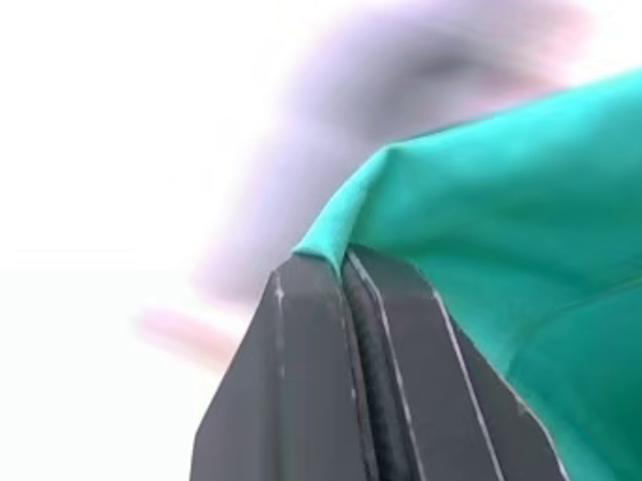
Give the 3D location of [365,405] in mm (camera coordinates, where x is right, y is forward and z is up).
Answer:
(4, 68, -15)

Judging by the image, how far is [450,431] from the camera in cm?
6.3

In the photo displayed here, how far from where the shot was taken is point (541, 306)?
0.110 metres

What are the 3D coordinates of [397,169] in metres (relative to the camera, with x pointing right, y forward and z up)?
(0.010, 0.099, 0.010)

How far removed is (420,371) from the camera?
0.224 feet

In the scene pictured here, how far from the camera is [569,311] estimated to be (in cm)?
11.2

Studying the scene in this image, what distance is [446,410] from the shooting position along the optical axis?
0.065 meters

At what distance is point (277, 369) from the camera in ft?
0.216

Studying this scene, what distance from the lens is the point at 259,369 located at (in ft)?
0.224

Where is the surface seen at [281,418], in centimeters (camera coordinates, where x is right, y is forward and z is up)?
(-0.3, 6.2, -1.5)

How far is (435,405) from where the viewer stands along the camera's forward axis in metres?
0.065

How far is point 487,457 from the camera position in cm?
6.2
